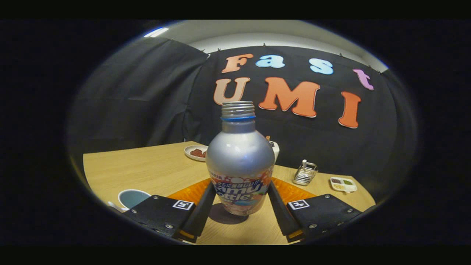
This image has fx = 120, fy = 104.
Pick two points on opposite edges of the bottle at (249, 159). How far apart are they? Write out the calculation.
Physical size ≈ 6.4 cm
Edge pixels: (207, 149), (274, 166)
Size in pixels = √((274 - 207)² + (166 - 149)²) = 69 px
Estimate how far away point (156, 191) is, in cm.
24.3
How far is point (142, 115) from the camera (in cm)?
65.3
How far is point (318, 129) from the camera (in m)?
0.610
